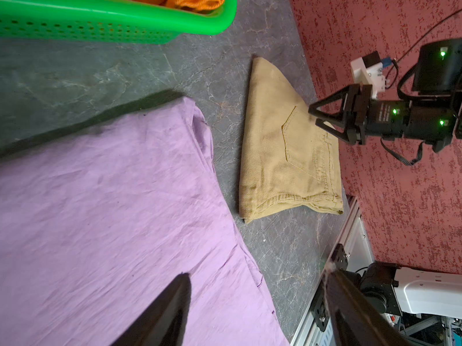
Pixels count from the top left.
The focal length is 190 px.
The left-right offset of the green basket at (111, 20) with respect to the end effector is 103 mm left.
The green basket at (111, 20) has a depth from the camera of 135 mm.
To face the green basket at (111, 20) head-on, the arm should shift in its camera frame up.
